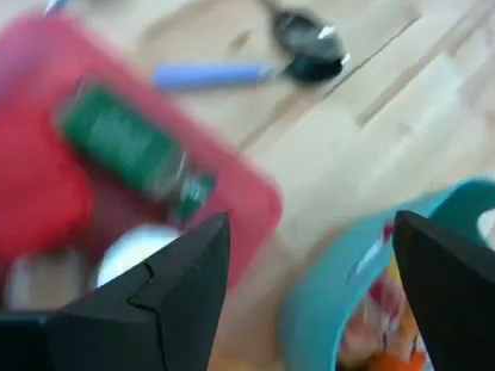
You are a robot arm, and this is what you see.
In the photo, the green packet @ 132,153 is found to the left of the gripper.
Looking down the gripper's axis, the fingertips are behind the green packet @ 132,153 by 12.9 cm.
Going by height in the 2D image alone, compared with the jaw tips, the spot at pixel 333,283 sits lower.
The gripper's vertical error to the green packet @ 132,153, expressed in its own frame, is 2.2 cm down.
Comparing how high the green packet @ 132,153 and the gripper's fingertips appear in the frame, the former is higher.
